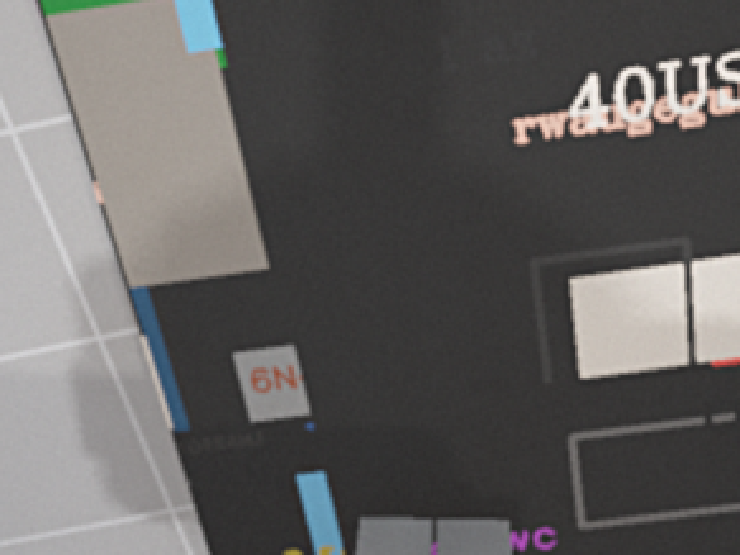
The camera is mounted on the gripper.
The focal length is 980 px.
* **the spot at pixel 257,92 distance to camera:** 13.1 centimetres
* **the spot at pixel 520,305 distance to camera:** 14.2 centimetres
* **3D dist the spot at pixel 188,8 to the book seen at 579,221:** 6.0 centimetres
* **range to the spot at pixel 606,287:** 14.0 centimetres
